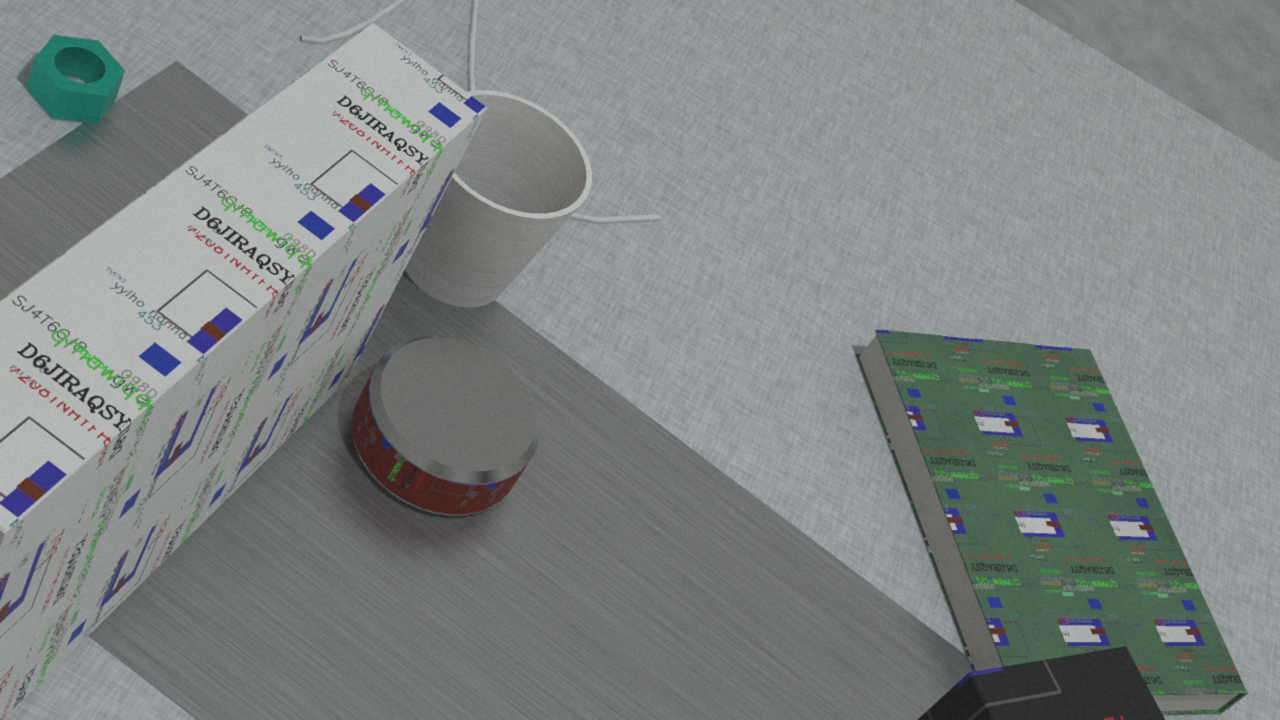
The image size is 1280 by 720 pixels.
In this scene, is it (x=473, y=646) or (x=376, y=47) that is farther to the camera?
(x=473, y=646)

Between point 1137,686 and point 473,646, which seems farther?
point 473,646

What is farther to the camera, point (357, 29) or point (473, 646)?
point (357, 29)

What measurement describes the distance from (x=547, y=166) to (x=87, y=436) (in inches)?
16.16

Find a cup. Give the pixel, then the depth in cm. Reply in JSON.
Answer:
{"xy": [509, 175], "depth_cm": 98.0}

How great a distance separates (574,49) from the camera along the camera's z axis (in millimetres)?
1141

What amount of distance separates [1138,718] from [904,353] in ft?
1.162

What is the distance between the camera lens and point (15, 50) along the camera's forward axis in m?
0.949

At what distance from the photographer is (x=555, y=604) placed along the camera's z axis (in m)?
0.877

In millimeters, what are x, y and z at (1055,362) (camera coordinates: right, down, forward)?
(245, 1, 1111)

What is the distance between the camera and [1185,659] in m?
1.000

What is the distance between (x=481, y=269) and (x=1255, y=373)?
56.8 cm

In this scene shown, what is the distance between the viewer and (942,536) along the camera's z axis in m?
0.995

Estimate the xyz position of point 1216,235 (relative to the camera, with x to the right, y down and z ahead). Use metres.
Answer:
(0.403, -0.087, 1.318)

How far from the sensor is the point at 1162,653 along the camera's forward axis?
99.5 centimetres

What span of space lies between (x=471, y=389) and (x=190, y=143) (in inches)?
8.12

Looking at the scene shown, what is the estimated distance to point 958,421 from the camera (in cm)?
104.1

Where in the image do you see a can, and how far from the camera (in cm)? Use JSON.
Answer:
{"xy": [445, 425], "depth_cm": 86.9}

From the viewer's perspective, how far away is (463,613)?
852 mm
